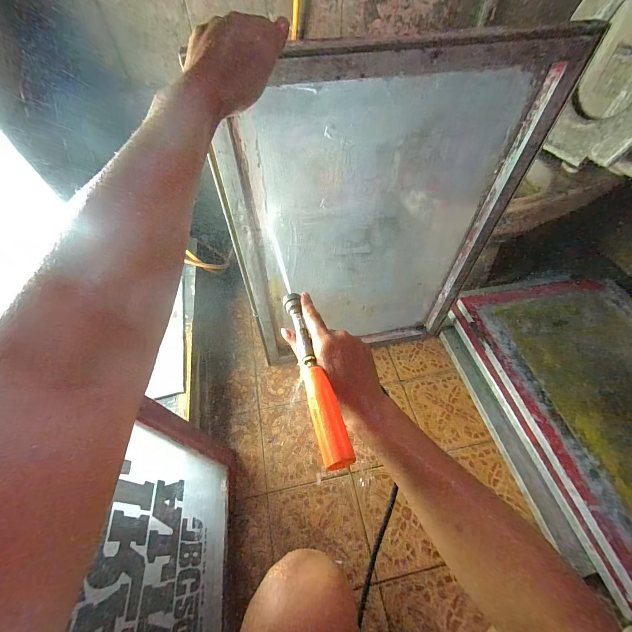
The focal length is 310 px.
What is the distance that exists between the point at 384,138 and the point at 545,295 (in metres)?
0.808

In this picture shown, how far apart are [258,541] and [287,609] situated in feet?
1.384

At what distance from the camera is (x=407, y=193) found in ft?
1.814

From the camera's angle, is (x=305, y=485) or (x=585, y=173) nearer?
(x=305, y=485)

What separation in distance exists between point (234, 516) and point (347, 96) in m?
0.809

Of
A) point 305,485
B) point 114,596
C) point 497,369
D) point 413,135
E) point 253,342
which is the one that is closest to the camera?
point 114,596

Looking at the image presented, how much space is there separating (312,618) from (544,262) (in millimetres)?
1134

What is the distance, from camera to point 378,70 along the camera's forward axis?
37.7 centimetres

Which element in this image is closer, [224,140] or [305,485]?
[224,140]

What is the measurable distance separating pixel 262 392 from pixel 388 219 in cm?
56.1

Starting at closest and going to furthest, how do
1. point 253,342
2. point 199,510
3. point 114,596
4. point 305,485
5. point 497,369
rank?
point 114,596
point 199,510
point 305,485
point 497,369
point 253,342

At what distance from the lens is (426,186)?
55.2 centimetres

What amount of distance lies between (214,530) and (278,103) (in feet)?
2.318

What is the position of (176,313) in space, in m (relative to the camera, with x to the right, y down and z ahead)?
(-0.385, -0.007, 0.857)

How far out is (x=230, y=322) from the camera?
102.5 cm

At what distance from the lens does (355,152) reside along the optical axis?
47.4cm

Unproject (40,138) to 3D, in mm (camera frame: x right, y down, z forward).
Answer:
(-671, -433, 754)

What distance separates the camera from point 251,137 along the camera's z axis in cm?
42.6

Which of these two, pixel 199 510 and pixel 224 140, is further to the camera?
pixel 199 510

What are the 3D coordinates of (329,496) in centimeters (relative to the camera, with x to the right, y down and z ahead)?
(3.1, 40.9, 70.3)

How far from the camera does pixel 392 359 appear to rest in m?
0.918

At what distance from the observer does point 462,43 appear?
0.368 metres

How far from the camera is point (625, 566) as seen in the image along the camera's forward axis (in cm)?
55.8
